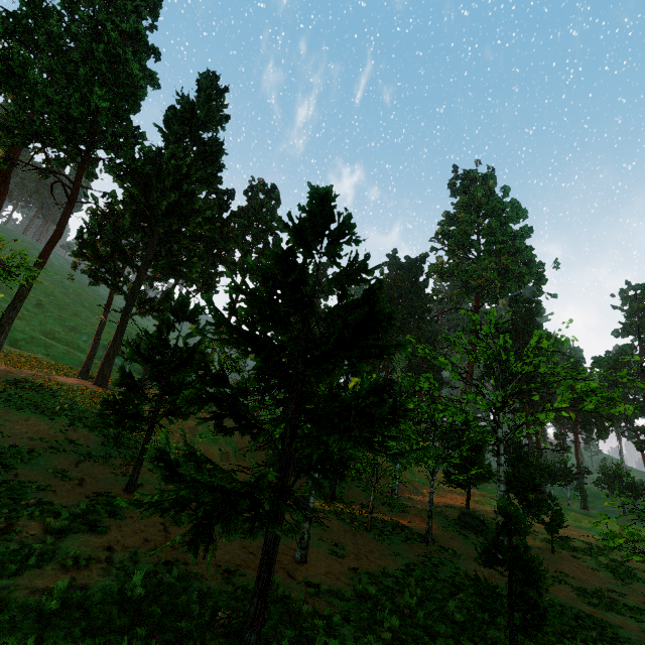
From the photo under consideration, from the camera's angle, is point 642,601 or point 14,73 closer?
point 642,601

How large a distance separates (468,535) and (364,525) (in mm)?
7073

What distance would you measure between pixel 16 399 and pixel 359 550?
65.8 ft

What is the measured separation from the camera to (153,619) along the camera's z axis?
5934 mm

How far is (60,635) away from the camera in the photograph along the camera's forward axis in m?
5.33

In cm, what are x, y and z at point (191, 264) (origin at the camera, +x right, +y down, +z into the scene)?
(-1122, -498, 2773)

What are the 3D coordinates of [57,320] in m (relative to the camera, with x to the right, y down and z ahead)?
(-36.53, -0.21, 44.53)

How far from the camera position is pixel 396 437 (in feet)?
16.7

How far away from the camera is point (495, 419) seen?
1877 centimetres

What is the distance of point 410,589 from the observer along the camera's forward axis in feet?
34.9

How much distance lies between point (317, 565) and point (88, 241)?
2761 centimetres

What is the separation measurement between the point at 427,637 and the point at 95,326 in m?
57.5

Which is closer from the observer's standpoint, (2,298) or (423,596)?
(423,596)

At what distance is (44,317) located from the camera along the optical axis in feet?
142

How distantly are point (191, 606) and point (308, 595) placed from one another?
125 inches

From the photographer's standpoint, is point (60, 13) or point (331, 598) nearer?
point (331, 598)

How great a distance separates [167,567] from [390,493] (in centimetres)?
2856

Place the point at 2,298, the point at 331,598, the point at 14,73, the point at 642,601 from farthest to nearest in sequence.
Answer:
the point at 2,298 → the point at 14,73 → the point at 642,601 → the point at 331,598

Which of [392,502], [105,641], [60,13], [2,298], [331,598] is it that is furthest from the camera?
[2,298]

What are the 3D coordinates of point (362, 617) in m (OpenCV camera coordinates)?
(0.97, 7.21, 7.89)

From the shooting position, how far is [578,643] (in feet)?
30.7

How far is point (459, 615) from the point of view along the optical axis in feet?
30.9

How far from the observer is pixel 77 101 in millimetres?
22062
